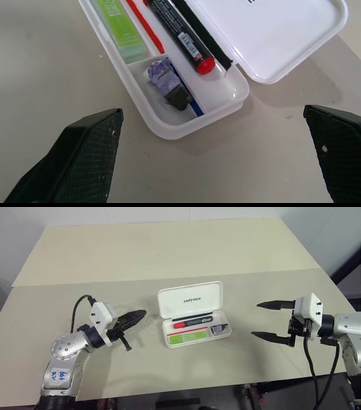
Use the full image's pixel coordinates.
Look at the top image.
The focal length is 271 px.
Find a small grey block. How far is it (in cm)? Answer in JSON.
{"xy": [167, 81], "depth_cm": 19.7}
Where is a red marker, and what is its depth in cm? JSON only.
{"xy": [175, 23], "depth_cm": 23.7}
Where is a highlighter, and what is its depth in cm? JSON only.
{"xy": [109, 2], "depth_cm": 22.2}
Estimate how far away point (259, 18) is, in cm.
22.2
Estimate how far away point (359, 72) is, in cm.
30.4
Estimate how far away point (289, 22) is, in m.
0.21
